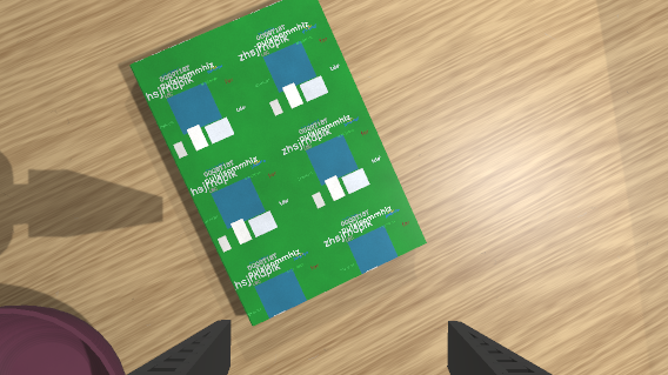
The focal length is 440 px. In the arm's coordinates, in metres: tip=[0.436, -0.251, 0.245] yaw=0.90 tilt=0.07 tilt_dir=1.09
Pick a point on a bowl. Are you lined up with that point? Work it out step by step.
Bowl: at (32, 366)
Spot straight below the gripper: (320, 228)
Error right in the image ~ -0.200 m
Error up in the image ~ -0.101 m
Image right, in the arm's axes = (cos(yaw), sin(yaw)) = (cos(0.90), sin(0.90)) = (0.622, 0.783)
Image up, in the arm's axes = (-sin(yaw), cos(yaw)) = (-0.783, 0.622)
Move = error right * image right + error up * image up = -0.200 * (0.622, 0.783) + (-0.101) * (-0.783, 0.622) = (-0.045, -0.219) m
Target = tip + move = (0.436, -0.251) + (-0.045, -0.219) = (0.391, -0.470) m
Length of the move = sqrt((-0.045)**2 + (-0.219)**2) = 0.224 m
Lined up (within 0.02 m)? 0.224 >= 0.02, so no
